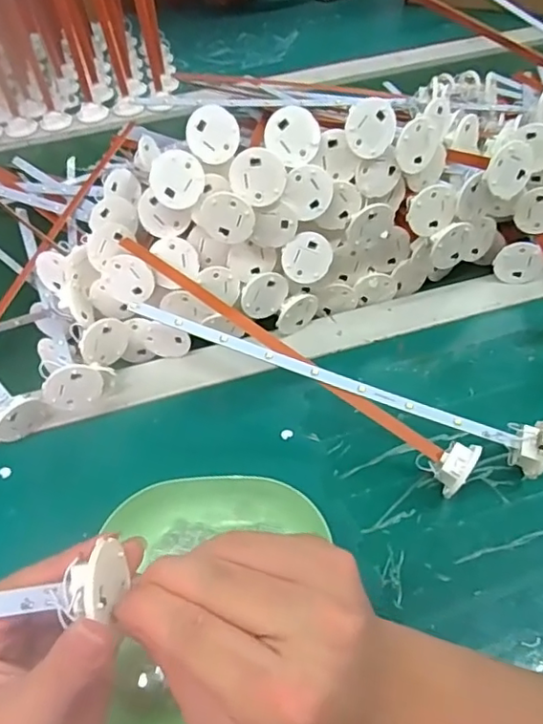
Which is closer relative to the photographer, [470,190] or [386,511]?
[386,511]

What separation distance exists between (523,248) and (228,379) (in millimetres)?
261

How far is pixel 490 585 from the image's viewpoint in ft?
1.114

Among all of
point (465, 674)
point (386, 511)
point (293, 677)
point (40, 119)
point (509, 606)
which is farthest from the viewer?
point (40, 119)

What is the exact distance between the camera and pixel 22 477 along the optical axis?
0.401m

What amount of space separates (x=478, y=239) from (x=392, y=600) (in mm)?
302

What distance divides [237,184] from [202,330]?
0.103 meters

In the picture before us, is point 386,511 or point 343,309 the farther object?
point 343,309

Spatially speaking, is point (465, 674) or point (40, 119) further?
point (40, 119)

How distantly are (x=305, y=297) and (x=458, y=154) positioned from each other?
16.5cm

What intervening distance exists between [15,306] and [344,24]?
0.673m

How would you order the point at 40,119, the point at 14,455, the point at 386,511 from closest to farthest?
1. the point at 386,511
2. the point at 14,455
3. the point at 40,119

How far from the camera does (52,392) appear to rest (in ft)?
1.257

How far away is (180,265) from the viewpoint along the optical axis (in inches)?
16.98

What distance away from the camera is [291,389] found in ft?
1.402

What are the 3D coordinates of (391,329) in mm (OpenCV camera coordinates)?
(98, -27, 466)

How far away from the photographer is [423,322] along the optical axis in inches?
18.47

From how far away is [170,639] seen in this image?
0.195 meters

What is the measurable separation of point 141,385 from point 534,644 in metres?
0.311

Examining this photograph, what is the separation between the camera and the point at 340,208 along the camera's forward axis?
1.406ft

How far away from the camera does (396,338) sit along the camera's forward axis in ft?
1.514

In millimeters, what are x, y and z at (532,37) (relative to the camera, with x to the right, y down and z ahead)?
(331, -411, 721)

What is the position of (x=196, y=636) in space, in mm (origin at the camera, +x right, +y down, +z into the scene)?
(-25, 93, 193)
